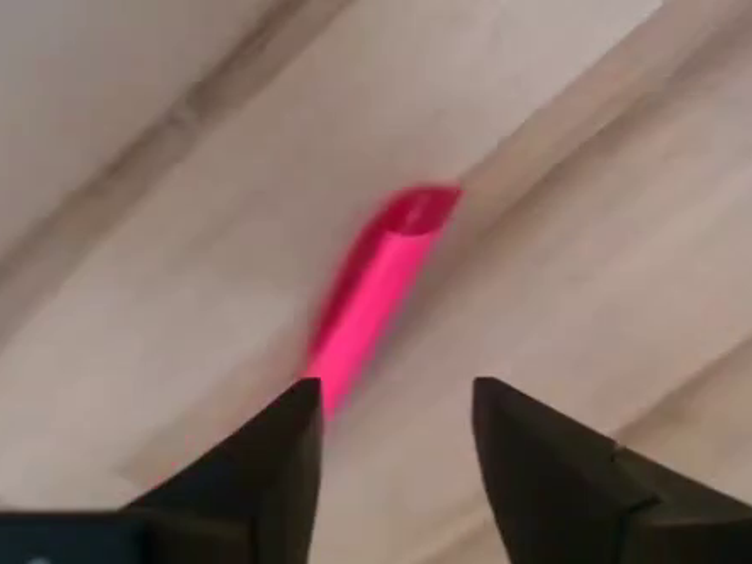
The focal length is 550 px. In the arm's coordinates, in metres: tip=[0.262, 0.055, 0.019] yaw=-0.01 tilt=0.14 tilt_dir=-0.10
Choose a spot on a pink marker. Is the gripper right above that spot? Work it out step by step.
Pink marker: at (399, 236)
Where the gripper would land: (376, 342)
Gap right in the picture ≈ 0.005 m
Gap up in the picture ≈ 0.028 m
Picture right, in the arm's axes = (cos(yaw), sin(yaw)) = (cos(-0.01), sin(-0.01)) = (1.000, -0.010)
Picture up, in the arm's axes = (-sin(yaw), cos(yaw)) = (0.010, 1.000)
Move = gap right × picture right + gap up × picture up = 0.005 × (1.000, -0.010) + 0.028 × (0.010, 1.000) = (0.005, 0.028) m
Goal = tip + move = (0.262, 0.055) + (0.005, 0.028) = (0.267, 0.083) m
Distance to move = √(0.005² + 0.028²) = 0.028 m
Lined up (within 0.02 m)? 0.028 ≥ 0.02, so no
